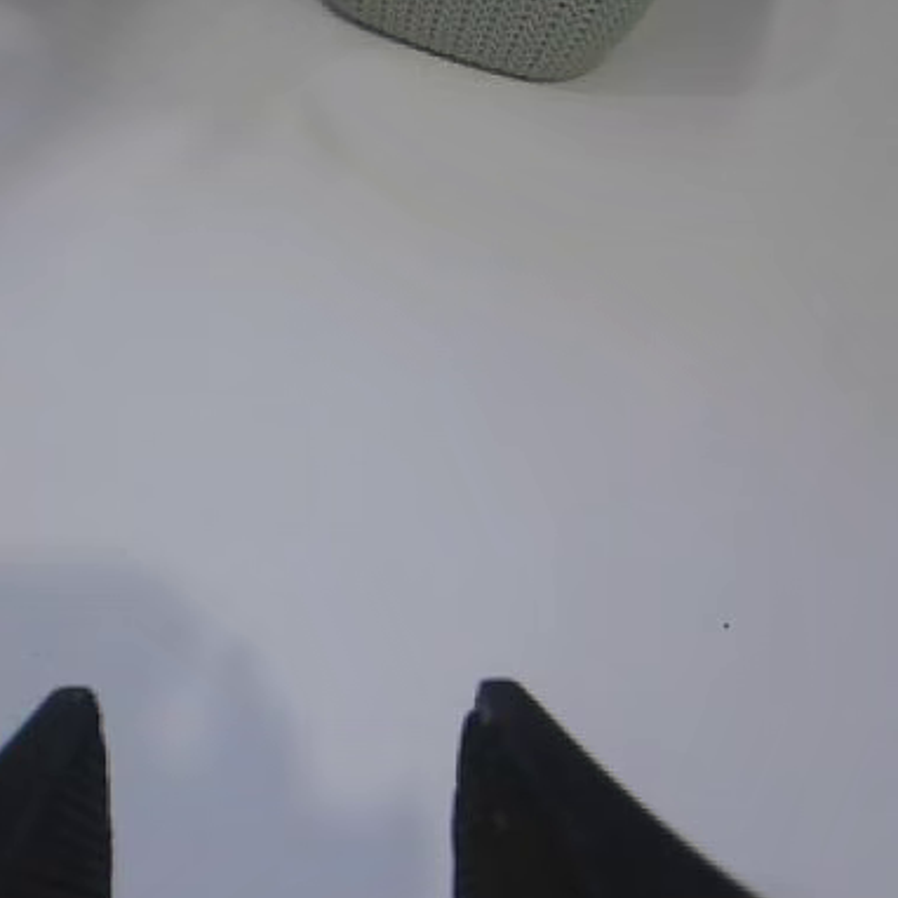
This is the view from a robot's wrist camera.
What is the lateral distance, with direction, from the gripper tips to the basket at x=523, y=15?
right: 10 centimetres
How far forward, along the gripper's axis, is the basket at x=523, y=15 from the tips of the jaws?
35 centimetres
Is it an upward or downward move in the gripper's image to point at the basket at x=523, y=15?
up
